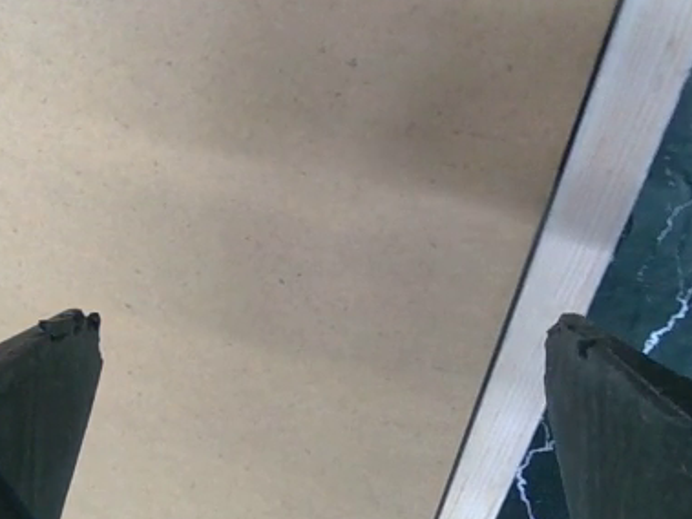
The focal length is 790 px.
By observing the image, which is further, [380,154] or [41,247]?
[41,247]

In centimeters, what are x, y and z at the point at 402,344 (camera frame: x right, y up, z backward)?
(1.6, -2.4, -22.4)

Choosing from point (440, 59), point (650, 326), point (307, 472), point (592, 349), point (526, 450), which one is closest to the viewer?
point (592, 349)

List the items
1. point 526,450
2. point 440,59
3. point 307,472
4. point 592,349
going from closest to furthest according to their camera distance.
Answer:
point 592,349 → point 440,59 → point 526,450 → point 307,472

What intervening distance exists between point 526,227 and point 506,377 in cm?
4.9

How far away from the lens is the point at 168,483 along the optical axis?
285 millimetres

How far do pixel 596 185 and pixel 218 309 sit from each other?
0.115 m

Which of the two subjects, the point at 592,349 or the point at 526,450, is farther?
the point at 526,450

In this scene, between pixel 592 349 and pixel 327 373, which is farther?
pixel 327 373

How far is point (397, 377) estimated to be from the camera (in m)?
0.231

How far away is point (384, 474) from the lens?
0.830 ft

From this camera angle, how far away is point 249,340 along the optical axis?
0.239 metres

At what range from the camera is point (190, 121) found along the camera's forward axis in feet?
0.663

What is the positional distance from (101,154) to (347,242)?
0.235ft

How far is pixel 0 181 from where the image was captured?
0.231 metres

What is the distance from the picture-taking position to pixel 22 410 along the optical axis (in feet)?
0.376

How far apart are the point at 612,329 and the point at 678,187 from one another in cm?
4.4

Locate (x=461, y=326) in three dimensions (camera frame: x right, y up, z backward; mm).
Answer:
(31, -18, -214)

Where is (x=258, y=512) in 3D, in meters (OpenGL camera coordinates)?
(-0.031, -0.089, -0.281)

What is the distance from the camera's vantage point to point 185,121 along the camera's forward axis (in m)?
0.203

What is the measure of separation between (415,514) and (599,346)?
0.154 meters

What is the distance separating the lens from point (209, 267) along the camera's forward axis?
22.8cm

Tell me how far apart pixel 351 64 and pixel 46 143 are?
0.093 metres
